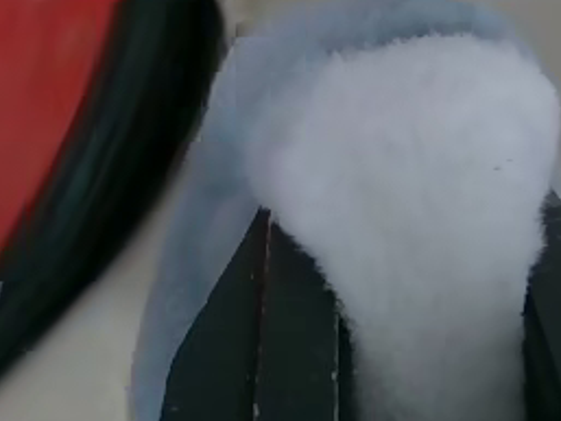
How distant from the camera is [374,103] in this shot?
0.072m

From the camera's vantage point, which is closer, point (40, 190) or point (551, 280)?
point (551, 280)

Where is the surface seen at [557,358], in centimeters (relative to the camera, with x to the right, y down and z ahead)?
(2.0, 1.1, 6.5)

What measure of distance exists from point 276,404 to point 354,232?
15 millimetres

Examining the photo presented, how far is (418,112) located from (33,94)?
10.5cm

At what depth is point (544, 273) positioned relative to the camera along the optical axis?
0.233 ft

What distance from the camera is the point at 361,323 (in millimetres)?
69

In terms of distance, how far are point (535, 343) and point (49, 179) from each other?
10.8 cm

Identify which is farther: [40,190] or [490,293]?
[40,190]

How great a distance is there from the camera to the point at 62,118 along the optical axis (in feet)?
0.516

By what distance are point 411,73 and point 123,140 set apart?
0.094 metres

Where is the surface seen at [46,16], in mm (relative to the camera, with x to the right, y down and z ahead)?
(-44, -37, 160)

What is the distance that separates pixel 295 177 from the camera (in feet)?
0.243

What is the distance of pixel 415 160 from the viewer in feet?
0.229

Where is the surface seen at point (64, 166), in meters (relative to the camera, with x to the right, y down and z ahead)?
(-0.039, -0.008, 0.155)

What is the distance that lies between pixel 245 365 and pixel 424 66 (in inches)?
1.14

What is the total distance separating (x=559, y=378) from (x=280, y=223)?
0.026 meters

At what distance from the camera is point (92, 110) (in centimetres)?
15.7

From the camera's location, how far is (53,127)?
157 millimetres

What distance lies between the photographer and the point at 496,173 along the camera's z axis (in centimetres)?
7.1
